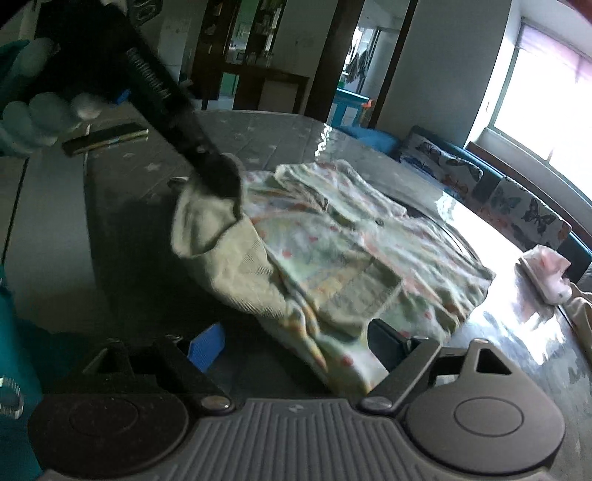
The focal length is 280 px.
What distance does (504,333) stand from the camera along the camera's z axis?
9.46 inches

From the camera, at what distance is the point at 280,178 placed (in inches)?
14.31

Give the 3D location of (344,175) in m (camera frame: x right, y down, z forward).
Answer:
(0.083, -0.139, 0.453)

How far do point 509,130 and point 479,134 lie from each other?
1.349 ft

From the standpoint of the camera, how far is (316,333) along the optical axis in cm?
17.2

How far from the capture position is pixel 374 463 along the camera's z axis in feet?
0.121

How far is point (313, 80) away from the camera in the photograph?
7.862ft

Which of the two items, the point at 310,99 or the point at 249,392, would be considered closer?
the point at 249,392

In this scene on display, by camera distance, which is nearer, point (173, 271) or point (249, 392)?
point (249, 392)

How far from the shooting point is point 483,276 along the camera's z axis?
1.057 feet

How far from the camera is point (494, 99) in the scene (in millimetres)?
1647

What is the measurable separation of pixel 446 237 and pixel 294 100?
9.209 ft

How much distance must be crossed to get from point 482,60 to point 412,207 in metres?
1.954

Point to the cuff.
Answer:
[221,236]

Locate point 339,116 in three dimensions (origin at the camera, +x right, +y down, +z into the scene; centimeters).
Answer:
(56.1, -181.8, 322.0)

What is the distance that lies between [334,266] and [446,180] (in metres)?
1.758

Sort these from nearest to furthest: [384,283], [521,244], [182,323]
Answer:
1. [182,323]
2. [384,283]
3. [521,244]

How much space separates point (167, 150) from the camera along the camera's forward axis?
0.380 m
